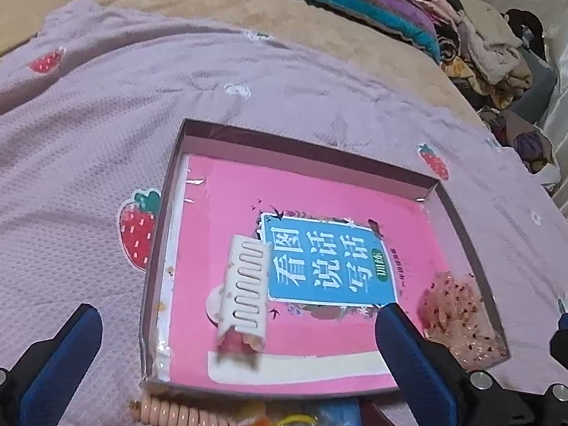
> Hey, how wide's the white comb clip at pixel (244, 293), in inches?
1.1 in
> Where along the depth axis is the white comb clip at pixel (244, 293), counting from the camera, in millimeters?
198 mm
